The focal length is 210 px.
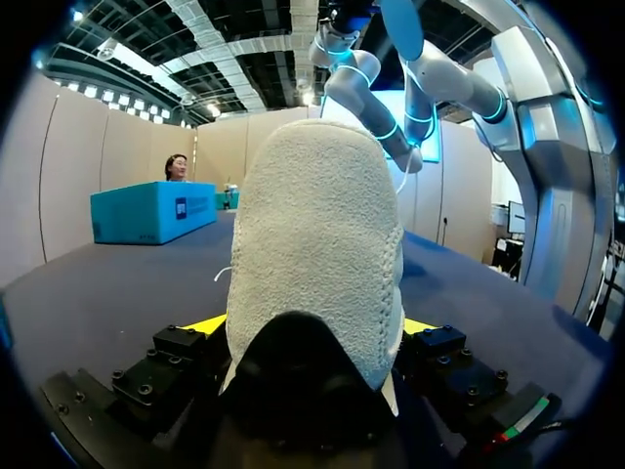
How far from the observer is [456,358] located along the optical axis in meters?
0.05

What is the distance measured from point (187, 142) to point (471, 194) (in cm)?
383.6

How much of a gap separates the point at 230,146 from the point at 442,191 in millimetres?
2674

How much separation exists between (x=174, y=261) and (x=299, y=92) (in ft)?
20.21

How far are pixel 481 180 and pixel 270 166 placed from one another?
116.80 inches

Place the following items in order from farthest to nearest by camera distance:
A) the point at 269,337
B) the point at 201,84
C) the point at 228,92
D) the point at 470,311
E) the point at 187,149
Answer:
the point at 228,92
the point at 201,84
the point at 187,149
the point at 470,311
the point at 269,337

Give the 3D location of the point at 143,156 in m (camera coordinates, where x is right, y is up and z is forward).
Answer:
(-1.924, 0.947, 1.645)

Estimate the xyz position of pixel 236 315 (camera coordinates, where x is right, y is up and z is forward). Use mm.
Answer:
(-25, -26, 65)

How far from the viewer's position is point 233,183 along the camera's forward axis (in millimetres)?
2419

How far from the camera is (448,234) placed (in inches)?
83.34

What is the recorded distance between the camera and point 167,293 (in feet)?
0.61

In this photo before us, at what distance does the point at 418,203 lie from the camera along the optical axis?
2104 millimetres

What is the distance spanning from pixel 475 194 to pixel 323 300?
9.435 feet

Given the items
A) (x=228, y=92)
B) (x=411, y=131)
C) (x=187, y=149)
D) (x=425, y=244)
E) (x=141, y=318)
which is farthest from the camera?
(x=228, y=92)

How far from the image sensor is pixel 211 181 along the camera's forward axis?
8.057 feet

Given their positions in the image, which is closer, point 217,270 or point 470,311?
point 470,311

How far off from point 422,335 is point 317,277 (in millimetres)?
53

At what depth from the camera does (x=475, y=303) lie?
6.67 inches

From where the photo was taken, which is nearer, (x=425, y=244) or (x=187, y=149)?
(x=425, y=244)

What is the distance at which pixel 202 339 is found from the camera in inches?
2.67

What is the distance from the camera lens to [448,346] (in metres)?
0.06

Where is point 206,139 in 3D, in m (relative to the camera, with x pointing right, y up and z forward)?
(-1.438, 1.383, 2.354)

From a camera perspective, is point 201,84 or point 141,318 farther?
point 201,84
